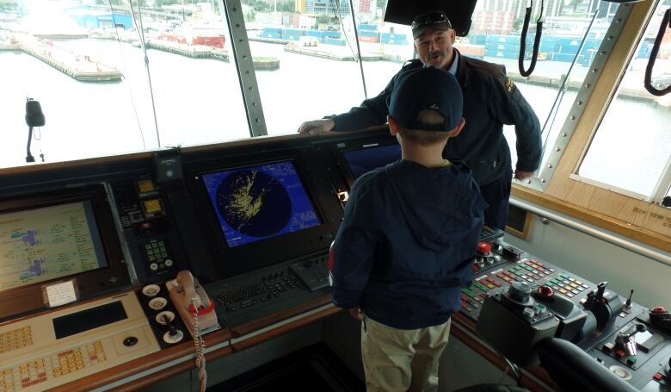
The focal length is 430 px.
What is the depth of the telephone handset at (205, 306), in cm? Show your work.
Endpoints: (179, 272), (212, 332)
Physical span ≈ 20.2 cm
Apparent span = √((212 − 179)² + (332 − 272)²) = 68 px
Depth = focal length × physical span ÷ apparent span = 430 × 20.2 ÷ 68 = 127.7 cm
